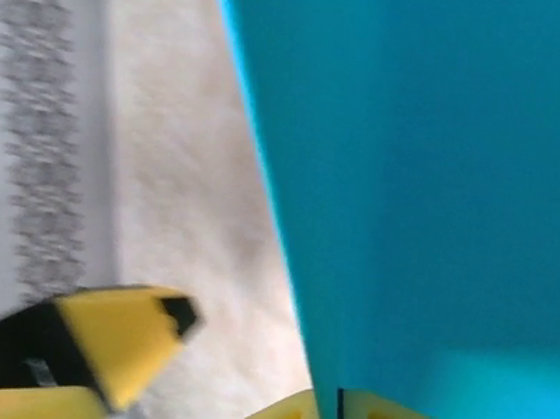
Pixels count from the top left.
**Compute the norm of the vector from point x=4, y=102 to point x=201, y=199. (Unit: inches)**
15.0 inches

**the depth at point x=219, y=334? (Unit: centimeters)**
36.9 centimeters

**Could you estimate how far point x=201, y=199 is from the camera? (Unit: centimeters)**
38.0 centimeters

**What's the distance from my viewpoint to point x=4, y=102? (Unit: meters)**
0.644 meters

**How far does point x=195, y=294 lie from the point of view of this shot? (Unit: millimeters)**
411 millimeters

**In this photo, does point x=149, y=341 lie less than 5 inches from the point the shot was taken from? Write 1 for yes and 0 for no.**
0

